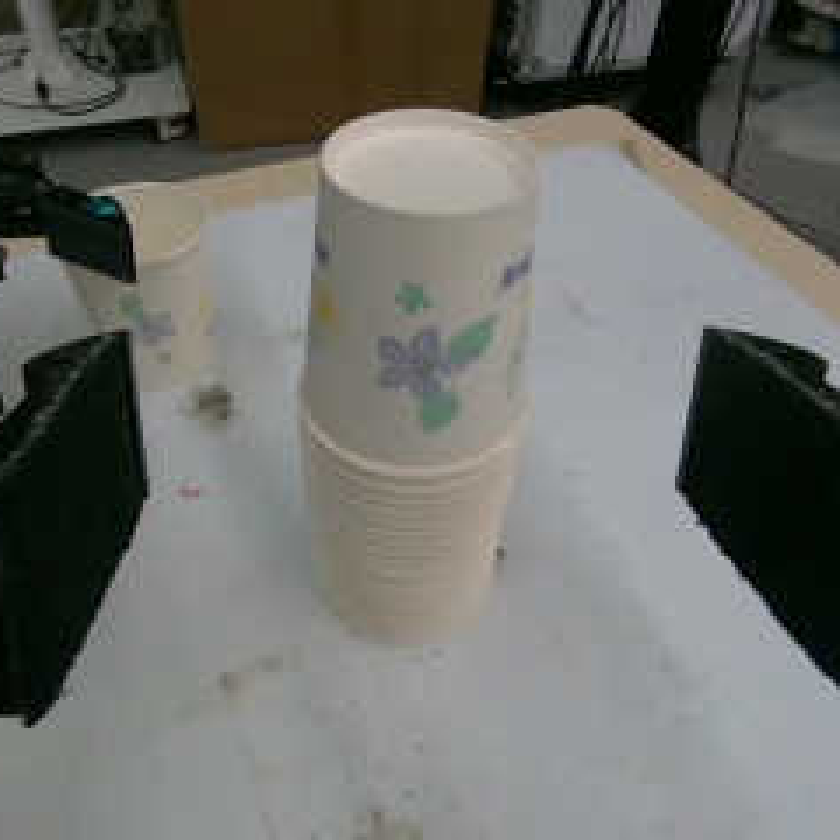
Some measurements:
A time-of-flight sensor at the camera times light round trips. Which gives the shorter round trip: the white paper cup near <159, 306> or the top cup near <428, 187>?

the top cup

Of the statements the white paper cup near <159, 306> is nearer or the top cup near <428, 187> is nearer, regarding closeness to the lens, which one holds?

the top cup is nearer

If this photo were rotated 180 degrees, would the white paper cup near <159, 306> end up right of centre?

yes

